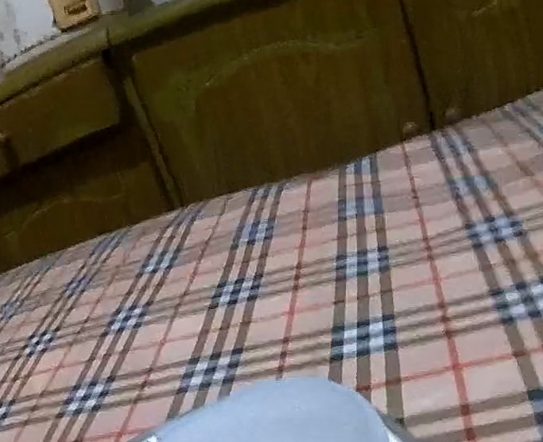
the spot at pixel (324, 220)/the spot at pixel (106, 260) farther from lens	the spot at pixel (106, 260)
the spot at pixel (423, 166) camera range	566 millimetres
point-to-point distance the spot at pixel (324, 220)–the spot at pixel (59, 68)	501 millimetres
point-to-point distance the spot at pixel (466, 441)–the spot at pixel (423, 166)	370 millimetres
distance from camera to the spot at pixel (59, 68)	797 millimetres
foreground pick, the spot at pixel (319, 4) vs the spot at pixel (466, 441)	the spot at pixel (466, 441)
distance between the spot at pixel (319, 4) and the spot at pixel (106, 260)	401 millimetres
